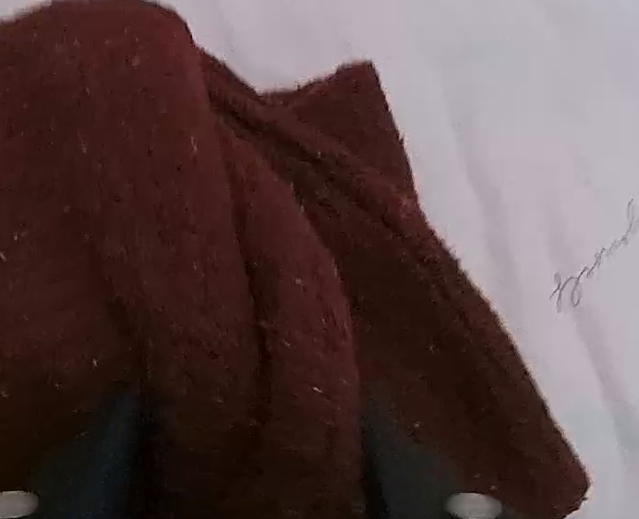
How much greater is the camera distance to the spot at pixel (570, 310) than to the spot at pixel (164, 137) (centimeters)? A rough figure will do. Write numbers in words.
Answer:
Ten centimetres
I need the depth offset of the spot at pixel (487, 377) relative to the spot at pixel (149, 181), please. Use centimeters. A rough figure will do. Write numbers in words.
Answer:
Four centimetres
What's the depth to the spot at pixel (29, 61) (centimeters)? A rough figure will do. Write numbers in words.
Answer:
Fifteen centimetres
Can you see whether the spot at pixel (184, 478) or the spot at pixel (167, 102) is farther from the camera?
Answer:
The spot at pixel (167, 102)
